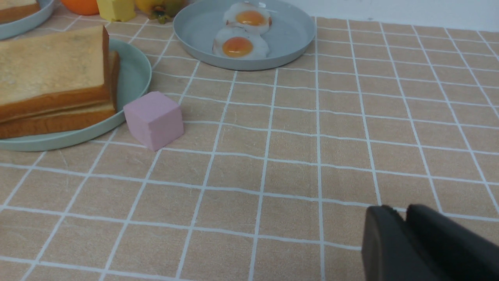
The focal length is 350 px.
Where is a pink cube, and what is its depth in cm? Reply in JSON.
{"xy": [154, 119], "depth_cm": 29.7}
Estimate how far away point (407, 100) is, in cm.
38.9
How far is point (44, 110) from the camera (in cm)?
30.5
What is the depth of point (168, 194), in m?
0.28
